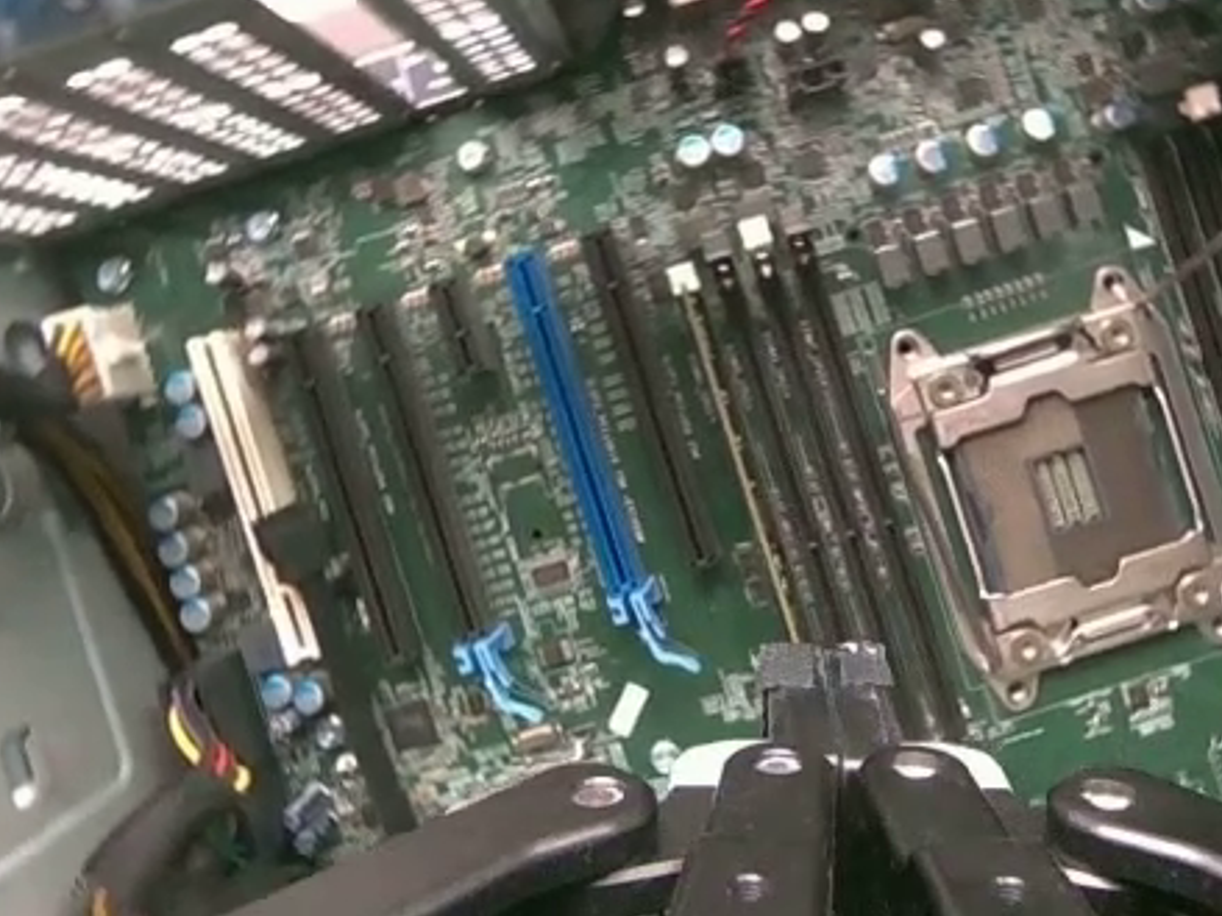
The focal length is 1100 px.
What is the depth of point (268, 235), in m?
0.290
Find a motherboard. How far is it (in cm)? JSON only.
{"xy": [914, 313], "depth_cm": 28.9}
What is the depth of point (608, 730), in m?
0.290
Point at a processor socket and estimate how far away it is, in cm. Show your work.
Position in the image: (1056, 458)
Edges: (1019, 336), (1116, 644)
Apparent size = √((1116 − 1019)² + (644 − 336)²) = 323 px
Real size ≈ 8.4 cm
Distance from the camera = focal length × real size ÷ apparent size = 1100 × 8.4 ÷ 323 = 28.6 cm
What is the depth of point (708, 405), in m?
0.289
